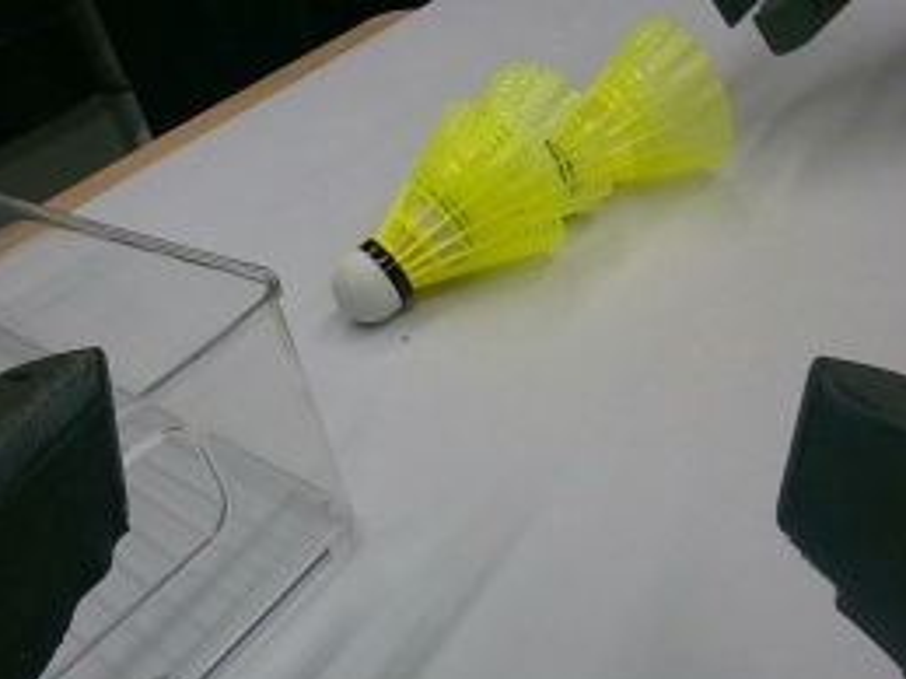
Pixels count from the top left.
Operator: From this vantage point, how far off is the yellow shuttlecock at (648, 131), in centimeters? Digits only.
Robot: 29.4
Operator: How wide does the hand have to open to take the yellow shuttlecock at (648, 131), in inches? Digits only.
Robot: 2.3
